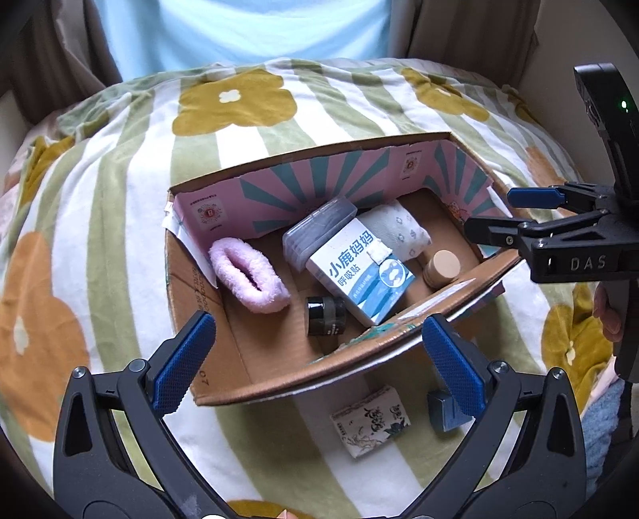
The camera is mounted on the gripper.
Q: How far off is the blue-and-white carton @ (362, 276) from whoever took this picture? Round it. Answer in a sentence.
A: From the lens, the blue-and-white carton @ (362, 276) is about 9 in away.
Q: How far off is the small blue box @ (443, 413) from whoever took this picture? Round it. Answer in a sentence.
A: From the lens, the small blue box @ (443, 413) is about 7 in away.
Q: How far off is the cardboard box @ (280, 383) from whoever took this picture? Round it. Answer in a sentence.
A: From the lens, the cardboard box @ (280, 383) is about 4 in away.
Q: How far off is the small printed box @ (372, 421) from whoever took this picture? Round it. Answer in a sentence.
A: From the lens, the small printed box @ (372, 421) is about 7 in away.
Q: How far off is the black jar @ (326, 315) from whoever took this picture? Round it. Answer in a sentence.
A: From the lens, the black jar @ (326, 315) is about 8 in away.
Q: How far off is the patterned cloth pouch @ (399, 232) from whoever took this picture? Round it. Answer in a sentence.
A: From the lens, the patterned cloth pouch @ (399, 232) is about 10 in away.
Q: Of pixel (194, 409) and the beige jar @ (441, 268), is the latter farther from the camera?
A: Yes
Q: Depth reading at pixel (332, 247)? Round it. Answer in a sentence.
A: From where the picture was taken, pixel (332, 247) is about 9 in away.
